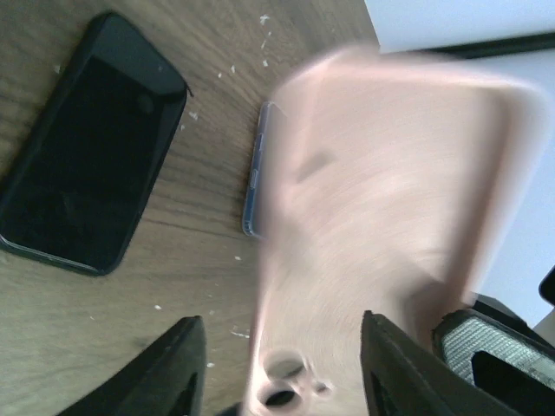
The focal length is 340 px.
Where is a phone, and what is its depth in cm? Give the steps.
Position in the image: (78, 185)
Edges: (44, 261), (143, 37)
Apparent size = √((143 − 44)² + (261 − 37)²) = 245 px
Actual size ≈ 14.8 cm
Depth = focal length × actual size / apparent size = 340 × 14.8 / 245 = 20.5 cm
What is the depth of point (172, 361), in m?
0.068
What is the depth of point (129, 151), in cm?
21.5
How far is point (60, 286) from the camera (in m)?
0.194
